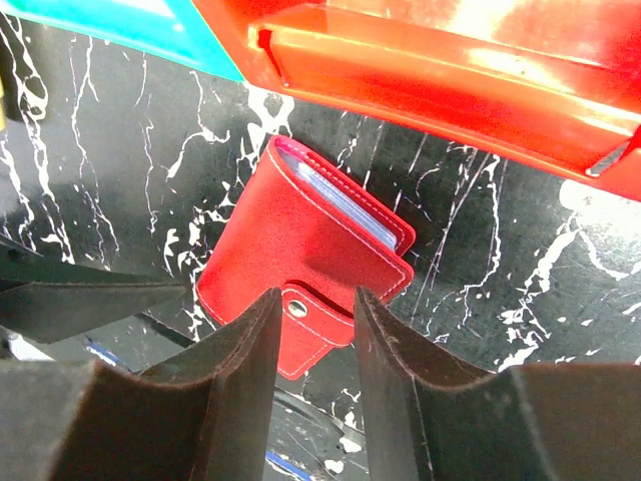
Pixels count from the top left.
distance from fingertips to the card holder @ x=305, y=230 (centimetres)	2.8
